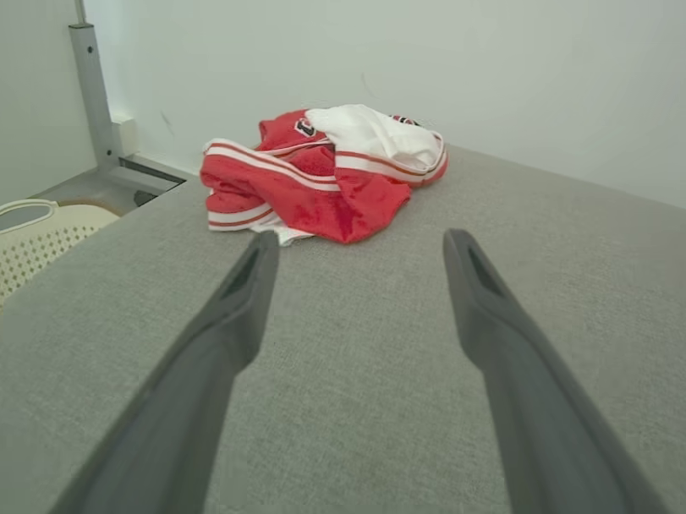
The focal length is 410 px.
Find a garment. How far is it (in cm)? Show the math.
Position in the image: (331, 172)
Endpoints: (210, 188), (447, 163)
Apparent span = √((447 - 210)² + (188 - 163)²) = 238 px
True span ≈ 21.7 cm
Depth = focal length × true span / apparent span = 410 × 21.7 / 238 = 37.4 cm
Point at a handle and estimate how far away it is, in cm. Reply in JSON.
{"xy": [11, 206], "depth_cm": 62.4}
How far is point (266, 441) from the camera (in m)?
0.204
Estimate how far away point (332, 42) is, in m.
0.710
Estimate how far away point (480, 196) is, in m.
0.401
